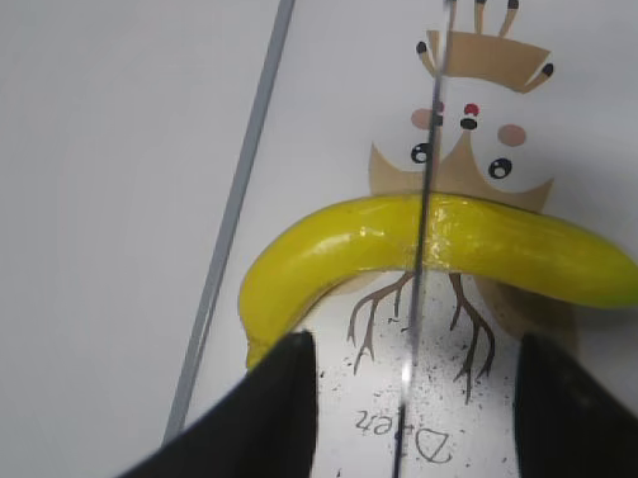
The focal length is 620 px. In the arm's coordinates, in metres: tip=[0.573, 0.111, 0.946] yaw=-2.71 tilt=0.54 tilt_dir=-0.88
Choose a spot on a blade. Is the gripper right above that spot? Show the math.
Blade: pixel (434, 122)
Spot straight below the gripper: (469, 347)
Error right in the image ≈ -0.015 m
Error up in the image ≈ 0.106 m
Image right, in the arm's axes = (cos(yaw), sin(yaw)) = (cos(-2.71), sin(-2.71)) = (-0.908, -0.418)
Image up, in the arm's axes = (-sin(yaw), cos(yaw)) = (0.418, -0.908)
Move = error right * image right + error up * image up = -0.015 * (-0.908, -0.418) + 0.106 * (0.418, -0.908) = (0.058, -0.090) m
New position = tip + move = (0.573, 0.111) + (0.058, -0.090) = (0.631, 0.021) m
Distance to move = sqrt(0.058^2 + (-0.090)^2) = 0.107 m
Lined up (within 0.02 m)? 0.107 >= 0.02, so no
